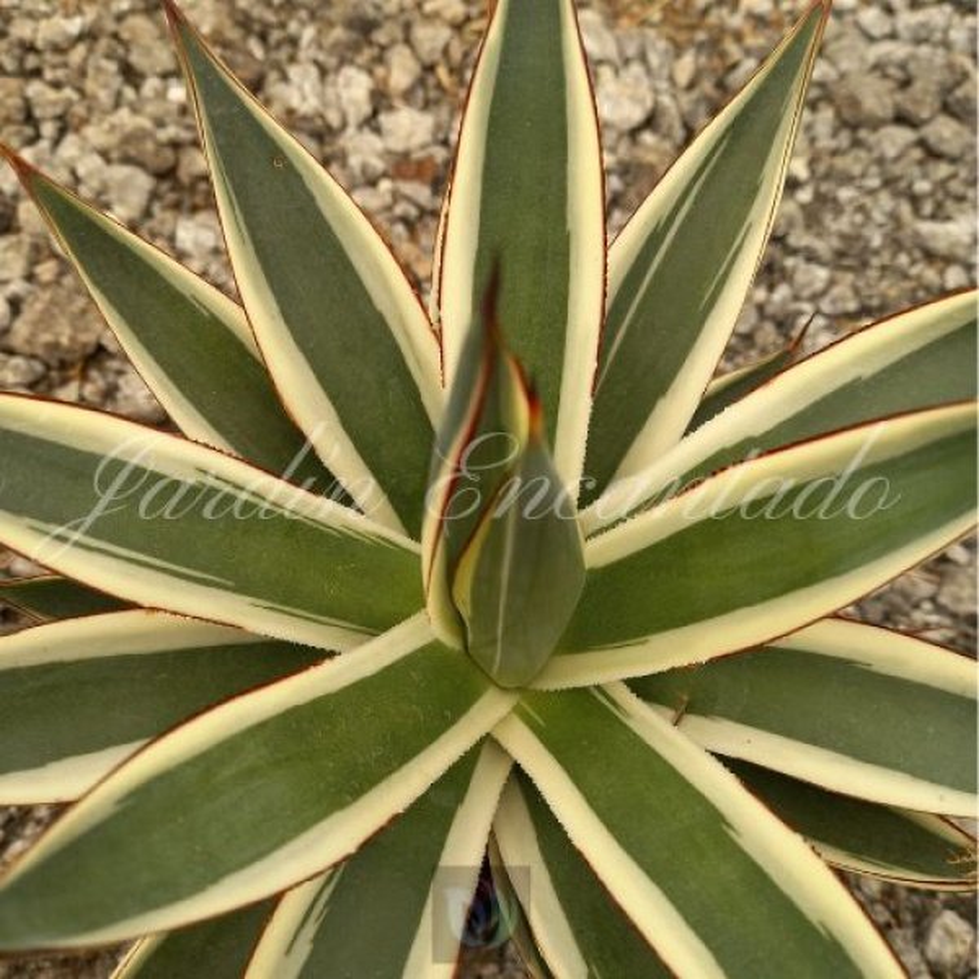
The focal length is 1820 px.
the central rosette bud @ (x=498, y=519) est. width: 4.3cm
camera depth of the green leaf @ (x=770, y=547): 55.1cm
